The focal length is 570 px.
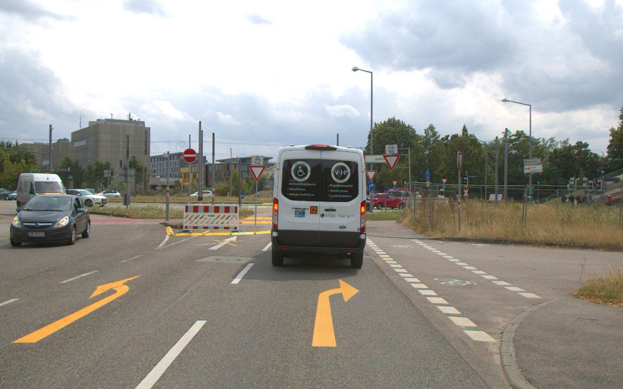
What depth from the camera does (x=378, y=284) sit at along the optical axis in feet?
33.0

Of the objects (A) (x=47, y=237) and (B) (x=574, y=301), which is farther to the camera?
(A) (x=47, y=237)

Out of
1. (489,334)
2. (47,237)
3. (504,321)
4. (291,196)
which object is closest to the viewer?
(489,334)

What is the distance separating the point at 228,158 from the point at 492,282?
52.8 ft

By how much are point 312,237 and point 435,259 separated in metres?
4.77

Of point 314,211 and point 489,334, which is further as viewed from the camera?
point 314,211

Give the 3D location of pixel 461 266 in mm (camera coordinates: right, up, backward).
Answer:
(3507, -1607, -13181)

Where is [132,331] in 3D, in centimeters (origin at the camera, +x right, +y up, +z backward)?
(-202, -147, -642)

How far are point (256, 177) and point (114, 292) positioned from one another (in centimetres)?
1901

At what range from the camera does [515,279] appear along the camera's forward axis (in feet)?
36.9

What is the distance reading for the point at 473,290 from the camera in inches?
381

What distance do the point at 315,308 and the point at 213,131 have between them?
716 inches

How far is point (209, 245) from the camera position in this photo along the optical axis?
56.3 ft

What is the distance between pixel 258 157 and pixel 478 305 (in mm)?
20368

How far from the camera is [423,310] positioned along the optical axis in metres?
7.72

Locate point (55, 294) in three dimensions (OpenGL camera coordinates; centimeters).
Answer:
(-399, -148, -885)

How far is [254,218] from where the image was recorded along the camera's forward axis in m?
33.6

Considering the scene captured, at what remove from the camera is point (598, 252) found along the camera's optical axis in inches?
676

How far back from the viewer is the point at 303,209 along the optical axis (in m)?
11.2

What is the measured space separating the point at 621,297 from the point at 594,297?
0.44 m

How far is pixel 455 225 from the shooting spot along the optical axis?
844 inches

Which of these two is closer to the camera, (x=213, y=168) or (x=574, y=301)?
(x=574, y=301)

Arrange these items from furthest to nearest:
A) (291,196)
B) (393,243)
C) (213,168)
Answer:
(213,168) → (393,243) → (291,196)
